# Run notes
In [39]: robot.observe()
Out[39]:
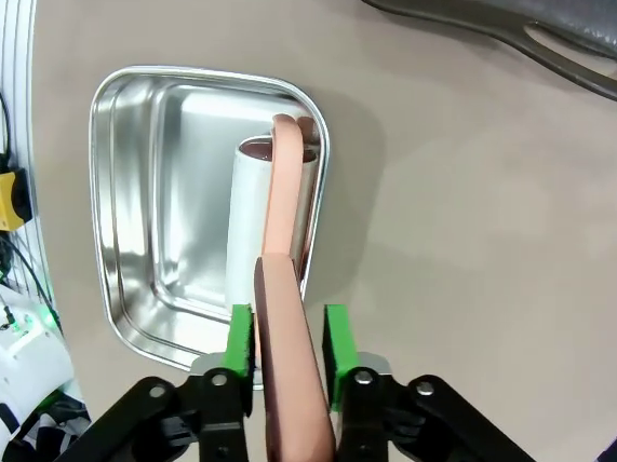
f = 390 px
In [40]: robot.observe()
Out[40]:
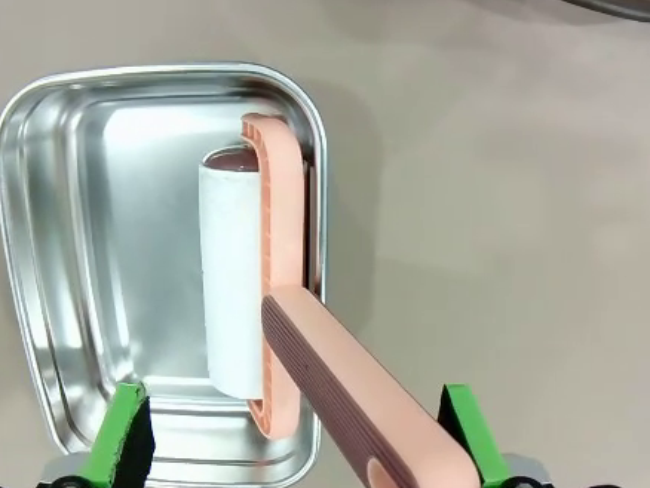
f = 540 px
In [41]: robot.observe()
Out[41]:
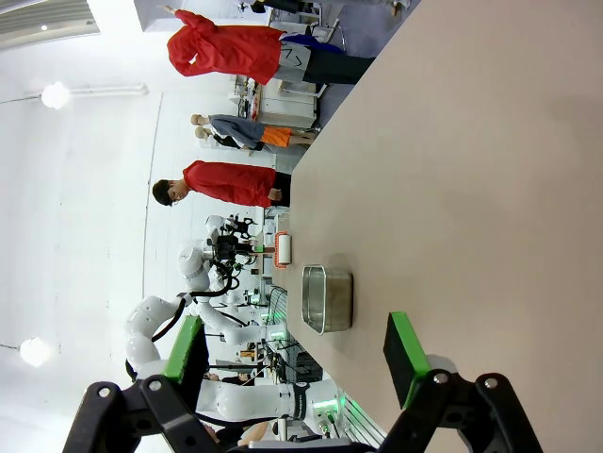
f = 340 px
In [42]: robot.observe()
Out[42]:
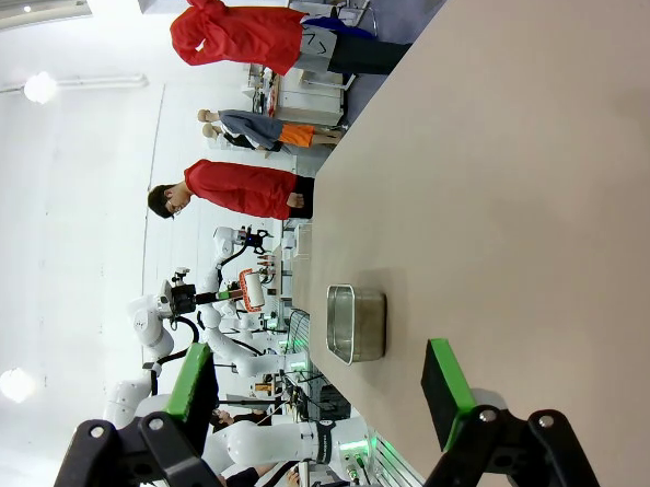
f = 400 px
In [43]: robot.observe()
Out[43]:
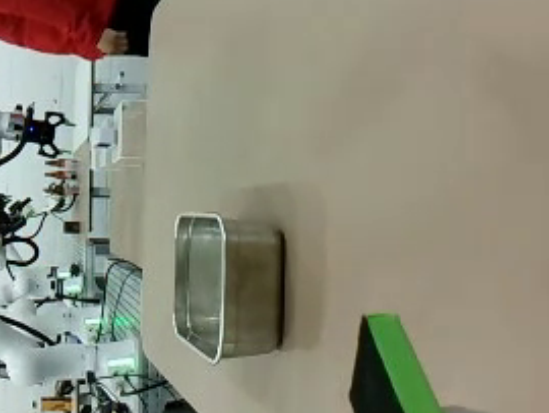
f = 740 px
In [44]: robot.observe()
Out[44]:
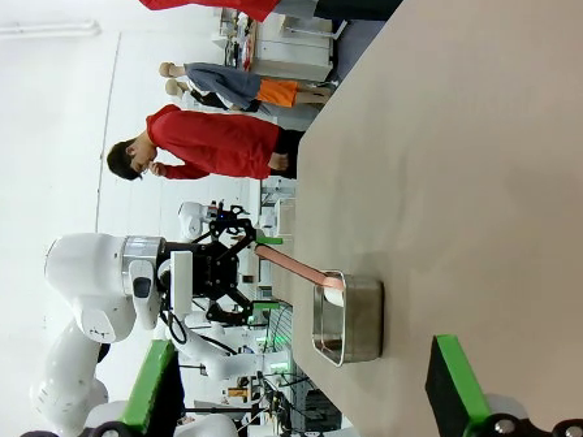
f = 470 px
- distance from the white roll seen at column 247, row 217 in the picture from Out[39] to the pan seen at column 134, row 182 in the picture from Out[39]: 9.1 centimeters.
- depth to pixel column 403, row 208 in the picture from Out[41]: 44.5 centimeters.
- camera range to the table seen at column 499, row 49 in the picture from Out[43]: 35.1 centimeters.
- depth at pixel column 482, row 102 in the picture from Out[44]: 38.9 centimeters.
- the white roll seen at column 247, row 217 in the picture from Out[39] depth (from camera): 19.5 centimeters.
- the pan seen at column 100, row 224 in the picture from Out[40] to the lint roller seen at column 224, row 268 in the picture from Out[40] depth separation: 3.6 centimeters.
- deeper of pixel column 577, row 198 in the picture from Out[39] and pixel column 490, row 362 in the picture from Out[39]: Pixel column 490, row 362 in the picture from Out[39].
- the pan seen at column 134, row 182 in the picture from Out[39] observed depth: 23.1 centimeters.
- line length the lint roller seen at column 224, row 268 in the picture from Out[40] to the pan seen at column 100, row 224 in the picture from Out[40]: 8.1 centimeters.
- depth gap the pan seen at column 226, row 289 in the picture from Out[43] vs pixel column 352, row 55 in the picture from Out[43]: 7.6 centimeters.
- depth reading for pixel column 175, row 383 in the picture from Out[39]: 32.7 centimeters.
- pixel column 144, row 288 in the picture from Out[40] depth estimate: 25.5 centimeters.
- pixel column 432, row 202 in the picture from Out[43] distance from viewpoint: 41.1 centimeters.
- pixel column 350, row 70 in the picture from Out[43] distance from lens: 50.9 centimeters.
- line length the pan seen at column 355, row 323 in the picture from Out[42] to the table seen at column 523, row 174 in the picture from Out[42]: 34.2 centimeters.
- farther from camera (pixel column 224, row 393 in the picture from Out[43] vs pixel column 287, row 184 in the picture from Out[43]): Pixel column 224, row 393 in the picture from Out[43].
